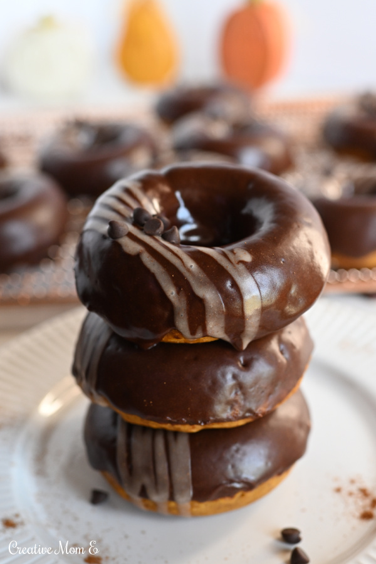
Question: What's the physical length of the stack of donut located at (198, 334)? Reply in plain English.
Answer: I'd put the stack of donut located at (198, 334) at 11.4 cm.

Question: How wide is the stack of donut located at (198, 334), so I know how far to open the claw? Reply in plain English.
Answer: My estimate is 7.4 cm.

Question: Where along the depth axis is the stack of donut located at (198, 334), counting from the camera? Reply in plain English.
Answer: Estimated at 30.7 cm.

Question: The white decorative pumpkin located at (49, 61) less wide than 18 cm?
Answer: Yes

